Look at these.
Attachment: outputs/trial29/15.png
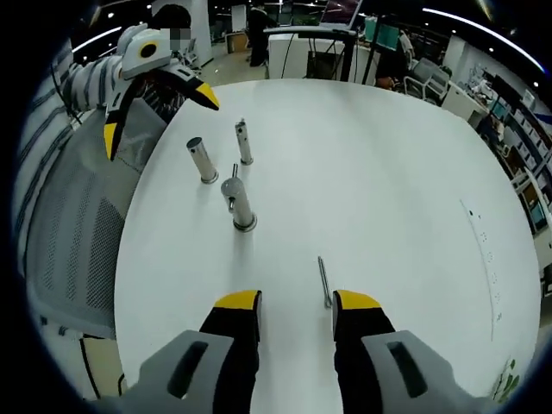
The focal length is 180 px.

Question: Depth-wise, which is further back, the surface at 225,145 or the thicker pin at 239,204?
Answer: the surface at 225,145

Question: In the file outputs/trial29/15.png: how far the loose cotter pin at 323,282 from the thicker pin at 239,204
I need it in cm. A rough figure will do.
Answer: 11 cm

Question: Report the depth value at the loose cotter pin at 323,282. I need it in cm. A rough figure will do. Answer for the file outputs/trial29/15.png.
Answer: 16 cm

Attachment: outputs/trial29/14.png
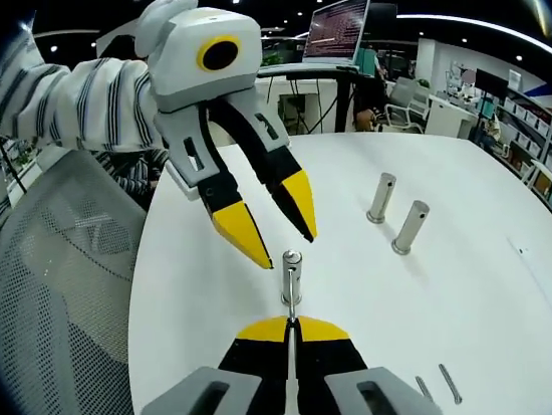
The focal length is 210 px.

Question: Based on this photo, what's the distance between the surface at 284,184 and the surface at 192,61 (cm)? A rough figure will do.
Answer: 10 cm

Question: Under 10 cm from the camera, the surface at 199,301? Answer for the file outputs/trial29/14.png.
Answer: no

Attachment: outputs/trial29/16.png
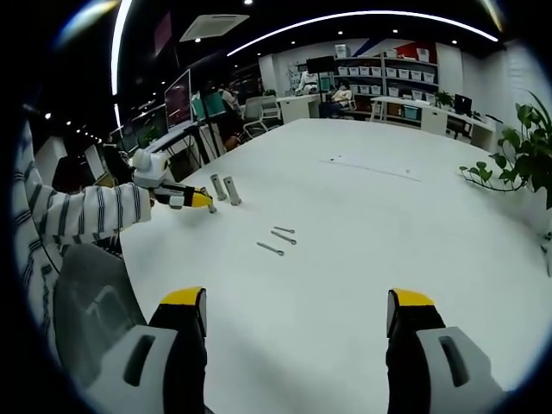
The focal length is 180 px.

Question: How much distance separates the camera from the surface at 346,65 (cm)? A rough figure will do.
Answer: 368 cm

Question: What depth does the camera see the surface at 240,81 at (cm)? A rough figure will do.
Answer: 458 cm

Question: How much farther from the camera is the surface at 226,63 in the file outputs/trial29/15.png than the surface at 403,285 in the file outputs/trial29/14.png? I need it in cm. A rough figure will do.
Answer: 289 cm

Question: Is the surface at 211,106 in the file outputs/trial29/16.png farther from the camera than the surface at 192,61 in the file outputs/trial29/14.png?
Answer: yes

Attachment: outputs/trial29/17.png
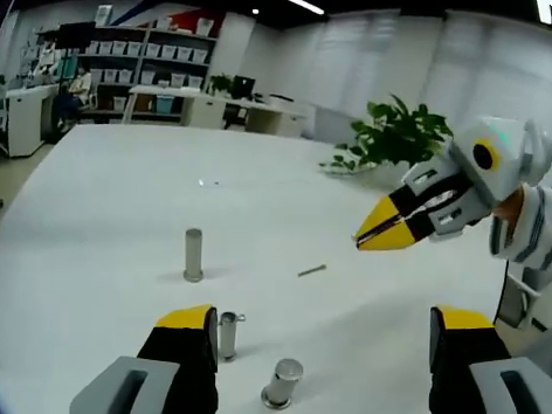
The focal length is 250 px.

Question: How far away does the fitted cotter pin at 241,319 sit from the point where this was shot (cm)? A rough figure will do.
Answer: 19 cm

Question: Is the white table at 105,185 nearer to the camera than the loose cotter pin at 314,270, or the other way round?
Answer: the loose cotter pin

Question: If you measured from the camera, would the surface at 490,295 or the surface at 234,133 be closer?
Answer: the surface at 490,295

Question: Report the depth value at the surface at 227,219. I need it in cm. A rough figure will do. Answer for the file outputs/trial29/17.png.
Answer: 43 cm

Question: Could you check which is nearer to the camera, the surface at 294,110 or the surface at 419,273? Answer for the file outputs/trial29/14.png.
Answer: the surface at 419,273

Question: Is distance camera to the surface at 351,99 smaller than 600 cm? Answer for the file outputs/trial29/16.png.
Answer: yes

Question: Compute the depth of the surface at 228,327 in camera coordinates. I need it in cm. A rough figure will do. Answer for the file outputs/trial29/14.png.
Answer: 16 cm

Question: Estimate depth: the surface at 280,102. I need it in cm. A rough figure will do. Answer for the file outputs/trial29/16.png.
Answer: 307 cm

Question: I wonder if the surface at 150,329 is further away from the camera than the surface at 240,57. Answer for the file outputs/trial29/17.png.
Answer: no

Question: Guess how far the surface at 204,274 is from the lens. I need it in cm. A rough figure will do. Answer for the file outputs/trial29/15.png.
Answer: 17 cm

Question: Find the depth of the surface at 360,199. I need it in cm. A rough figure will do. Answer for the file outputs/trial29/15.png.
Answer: 22 cm

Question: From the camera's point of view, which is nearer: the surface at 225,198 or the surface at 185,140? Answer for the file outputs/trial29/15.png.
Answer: the surface at 225,198

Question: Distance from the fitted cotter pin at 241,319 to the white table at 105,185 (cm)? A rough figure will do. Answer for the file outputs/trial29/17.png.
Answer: 42 cm

